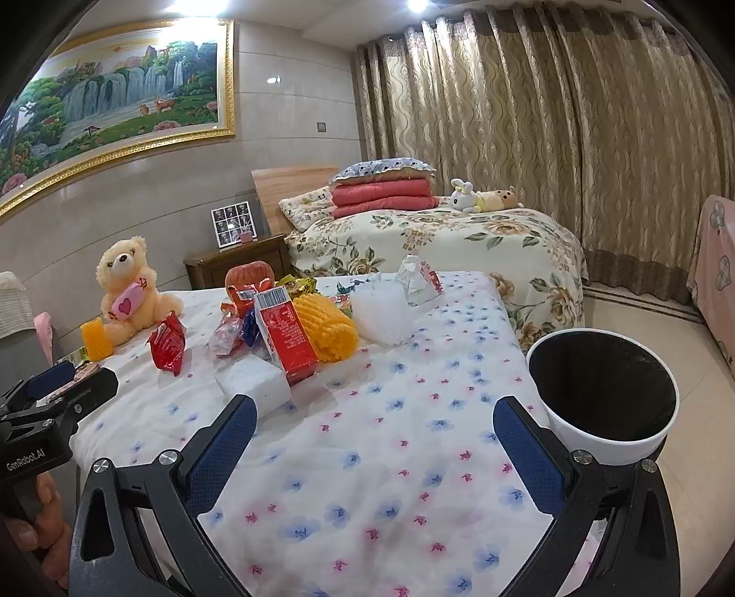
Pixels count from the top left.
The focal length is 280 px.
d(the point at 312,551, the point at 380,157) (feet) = 8.7
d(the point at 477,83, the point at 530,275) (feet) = 5.8
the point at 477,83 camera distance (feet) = 4.8
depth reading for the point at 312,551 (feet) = 0.4
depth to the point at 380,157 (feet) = 7.4
